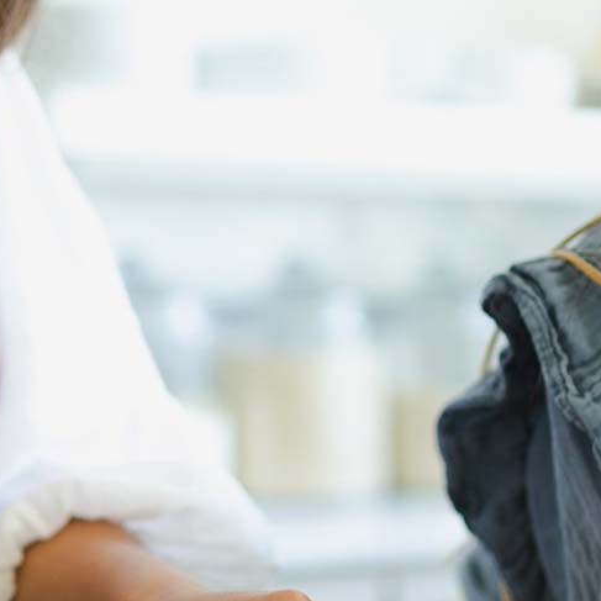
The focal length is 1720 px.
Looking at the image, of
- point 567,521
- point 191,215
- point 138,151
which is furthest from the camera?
point 191,215

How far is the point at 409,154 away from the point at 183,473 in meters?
1.52

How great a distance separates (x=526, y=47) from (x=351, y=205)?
424 mm

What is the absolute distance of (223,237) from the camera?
2891mm

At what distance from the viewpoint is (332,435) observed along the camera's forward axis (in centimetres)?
263

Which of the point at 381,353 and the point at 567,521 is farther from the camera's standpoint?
the point at 381,353

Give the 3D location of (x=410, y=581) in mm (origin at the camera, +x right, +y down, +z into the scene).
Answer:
(160, 412, 2534)

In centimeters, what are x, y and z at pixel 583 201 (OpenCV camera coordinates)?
(52, -18, 320)

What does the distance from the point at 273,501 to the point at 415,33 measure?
2.93 feet

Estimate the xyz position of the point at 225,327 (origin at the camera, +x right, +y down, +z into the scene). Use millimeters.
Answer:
(-125, 45, 2857)

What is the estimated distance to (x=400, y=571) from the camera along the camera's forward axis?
2.52m

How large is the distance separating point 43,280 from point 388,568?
1380 millimetres

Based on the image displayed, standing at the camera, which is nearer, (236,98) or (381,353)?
(236,98)

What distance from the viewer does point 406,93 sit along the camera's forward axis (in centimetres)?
267

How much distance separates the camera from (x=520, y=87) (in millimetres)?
2747

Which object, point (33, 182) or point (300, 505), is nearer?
point (33, 182)

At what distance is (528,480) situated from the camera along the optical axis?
116 cm

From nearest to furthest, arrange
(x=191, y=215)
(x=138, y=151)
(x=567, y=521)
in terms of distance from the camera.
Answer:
(x=567, y=521) < (x=138, y=151) < (x=191, y=215)

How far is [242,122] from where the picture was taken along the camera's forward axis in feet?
8.12

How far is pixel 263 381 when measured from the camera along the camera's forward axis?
2604 mm

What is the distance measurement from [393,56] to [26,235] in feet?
4.93

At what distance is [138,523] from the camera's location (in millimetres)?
1186

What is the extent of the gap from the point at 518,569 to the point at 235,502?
0.20 metres
